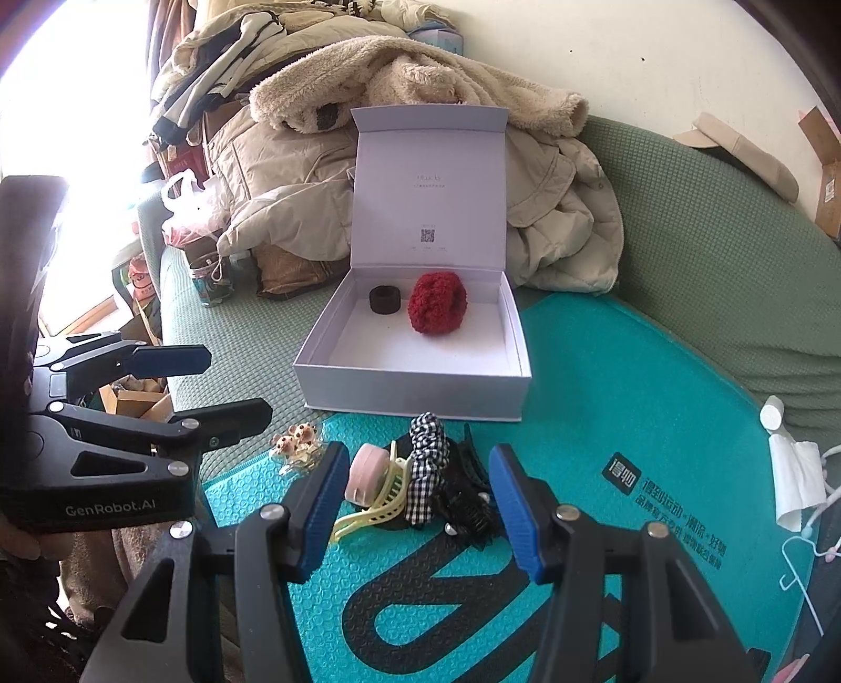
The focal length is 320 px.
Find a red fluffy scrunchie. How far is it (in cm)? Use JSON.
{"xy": [437, 302], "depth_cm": 38.1}
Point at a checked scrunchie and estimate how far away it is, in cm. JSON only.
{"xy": [426, 473], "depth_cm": 24.5}
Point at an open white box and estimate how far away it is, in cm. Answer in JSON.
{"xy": [414, 386], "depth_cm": 29.5}
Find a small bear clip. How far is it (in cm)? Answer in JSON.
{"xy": [295, 438], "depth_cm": 25.6}
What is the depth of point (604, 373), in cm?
36.4
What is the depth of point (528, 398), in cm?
33.9
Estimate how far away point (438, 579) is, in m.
0.207
